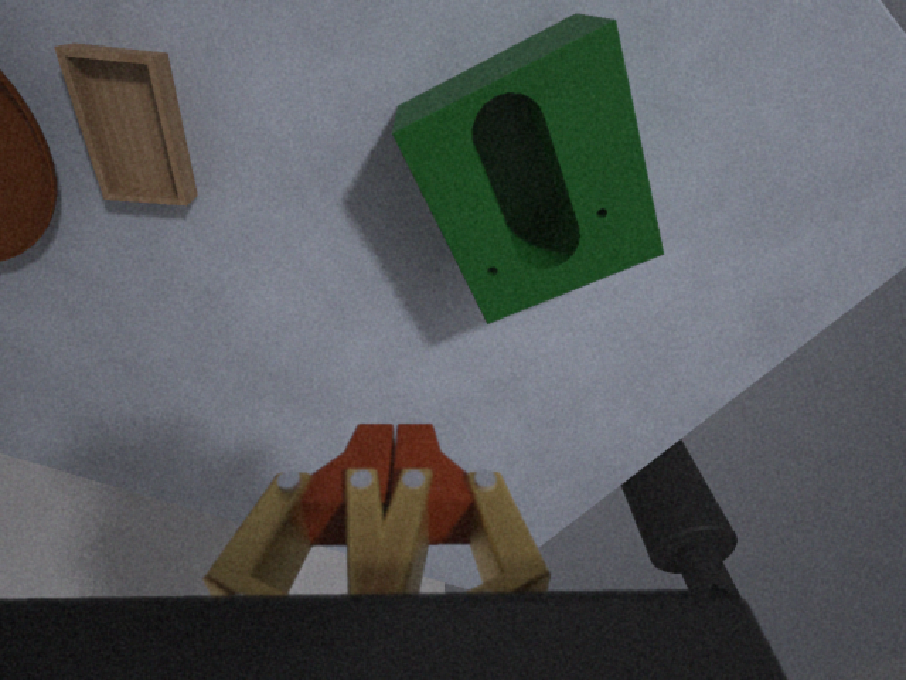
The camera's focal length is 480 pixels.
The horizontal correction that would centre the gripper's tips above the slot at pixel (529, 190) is 6.0 cm.
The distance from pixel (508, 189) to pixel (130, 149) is 20.8 cm.
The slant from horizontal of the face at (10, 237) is 33°.
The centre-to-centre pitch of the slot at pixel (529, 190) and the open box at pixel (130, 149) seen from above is 20.1 cm.
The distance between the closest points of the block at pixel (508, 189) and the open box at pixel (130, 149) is 11.4 cm.
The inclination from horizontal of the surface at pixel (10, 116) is 0°.
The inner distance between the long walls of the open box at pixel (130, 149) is 3.6 cm.
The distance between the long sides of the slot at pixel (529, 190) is 3.3 cm.
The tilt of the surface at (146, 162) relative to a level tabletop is 0°.
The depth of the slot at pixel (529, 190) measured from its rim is 4.7 cm.
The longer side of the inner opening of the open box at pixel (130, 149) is 6.5 cm.
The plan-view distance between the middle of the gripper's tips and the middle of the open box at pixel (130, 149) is 14.7 cm.
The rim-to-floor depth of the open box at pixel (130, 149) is 1.3 cm.
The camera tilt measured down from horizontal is 54°.
